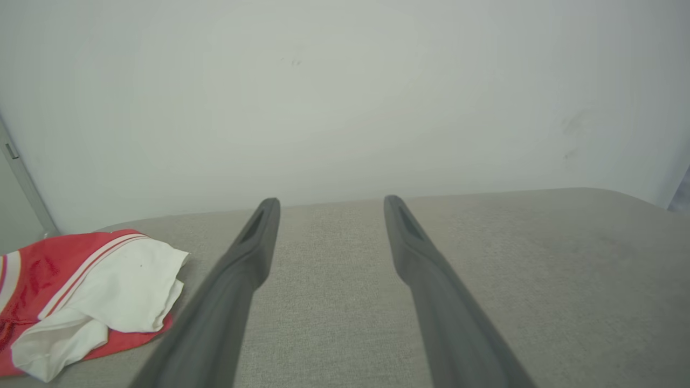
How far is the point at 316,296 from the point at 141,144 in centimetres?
55.5

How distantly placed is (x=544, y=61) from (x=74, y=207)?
1.187 metres

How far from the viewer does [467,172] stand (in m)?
0.701

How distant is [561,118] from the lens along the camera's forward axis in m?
0.681

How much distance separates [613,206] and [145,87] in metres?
0.941

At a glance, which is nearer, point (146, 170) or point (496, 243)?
point (496, 243)

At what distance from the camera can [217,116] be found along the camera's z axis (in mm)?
573

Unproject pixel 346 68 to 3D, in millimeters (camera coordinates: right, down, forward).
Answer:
(6, -255, 570)

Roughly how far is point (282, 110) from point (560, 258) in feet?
1.807

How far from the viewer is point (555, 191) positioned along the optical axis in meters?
0.536

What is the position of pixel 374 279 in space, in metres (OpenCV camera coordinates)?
(0.035, 0.107, 0.300)

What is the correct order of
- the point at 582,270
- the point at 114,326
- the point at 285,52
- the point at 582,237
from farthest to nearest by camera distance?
the point at 285,52 → the point at 582,237 → the point at 582,270 → the point at 114,326

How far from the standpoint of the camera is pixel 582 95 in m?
0.665

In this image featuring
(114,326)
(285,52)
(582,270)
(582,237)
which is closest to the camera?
(114,326)

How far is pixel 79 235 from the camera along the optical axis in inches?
12.10

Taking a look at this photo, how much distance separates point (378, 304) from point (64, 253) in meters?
0.361

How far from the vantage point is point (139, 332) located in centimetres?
23.7

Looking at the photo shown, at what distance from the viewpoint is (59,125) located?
21.17 inches

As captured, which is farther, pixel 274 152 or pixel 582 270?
pixel 274 152

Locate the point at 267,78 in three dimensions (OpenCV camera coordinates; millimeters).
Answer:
(-163, -228, 558)

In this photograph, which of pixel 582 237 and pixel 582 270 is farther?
pixel 582 237

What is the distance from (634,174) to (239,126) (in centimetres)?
116.7

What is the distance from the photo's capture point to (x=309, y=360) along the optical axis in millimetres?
220
